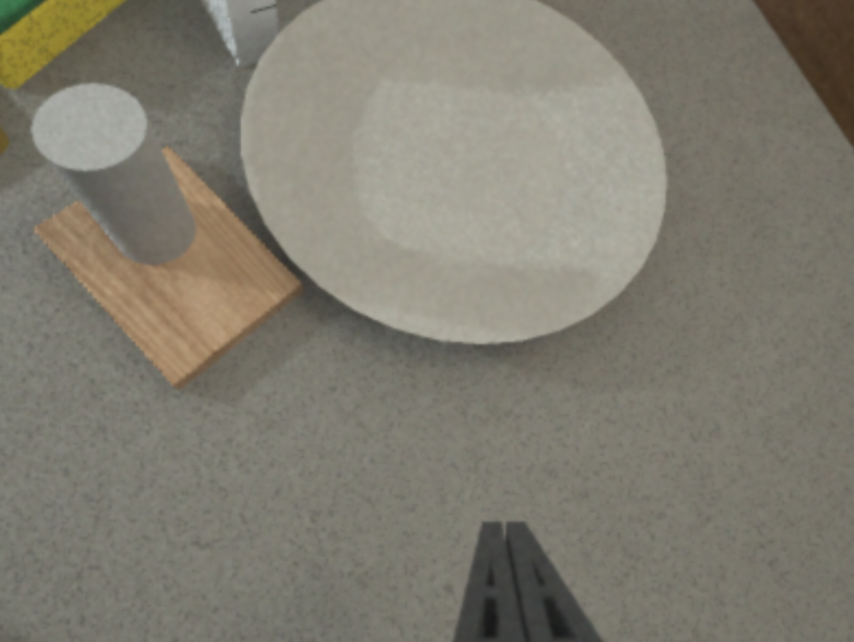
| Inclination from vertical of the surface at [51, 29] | 0° |
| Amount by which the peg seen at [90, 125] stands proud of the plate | 2.6 inches |
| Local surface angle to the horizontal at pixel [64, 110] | 0° |
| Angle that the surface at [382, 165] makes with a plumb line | 90° |
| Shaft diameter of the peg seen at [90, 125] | 1.2 inches |
